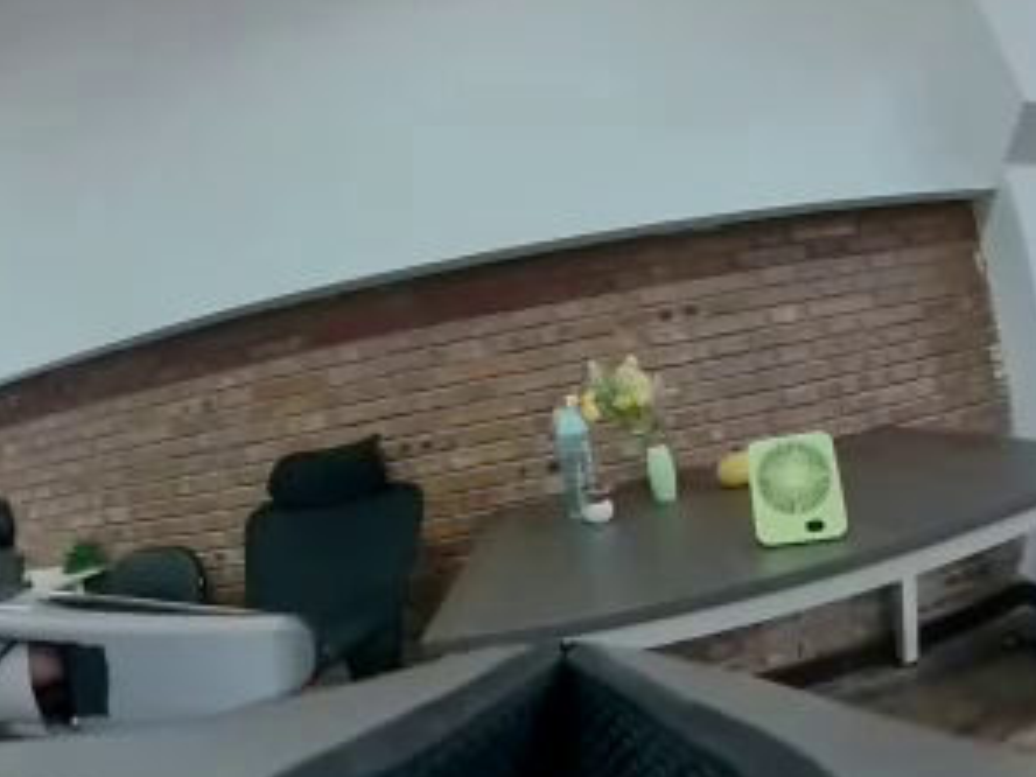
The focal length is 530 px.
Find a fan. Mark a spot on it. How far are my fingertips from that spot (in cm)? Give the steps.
Where the fingertips would meet: pixel (546, 643), depth ~ 10.7 cm
Fan: pixel (792, 491), depth ~ 75.4 cm
Forward = object depth - fingertip depth = 75.4 - 10.7 = 64.7 cm
Right of the fingertips ~ 32.6 cm
Down from the fingertips ~ 9.3 cm
Straight-line distance = sqrt(forward**2 + right**2 + down**2) = sqrt(64.7**2 + 32.6**2 + 9.3**2) = 73.0 cm
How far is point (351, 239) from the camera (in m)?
1.280
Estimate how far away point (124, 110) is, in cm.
124.2
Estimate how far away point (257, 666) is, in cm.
11.9
